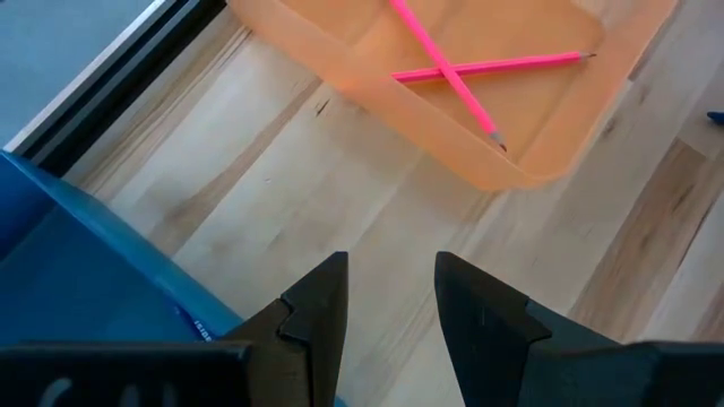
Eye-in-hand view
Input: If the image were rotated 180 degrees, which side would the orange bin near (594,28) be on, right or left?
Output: Left
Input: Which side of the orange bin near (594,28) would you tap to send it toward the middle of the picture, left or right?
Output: Right
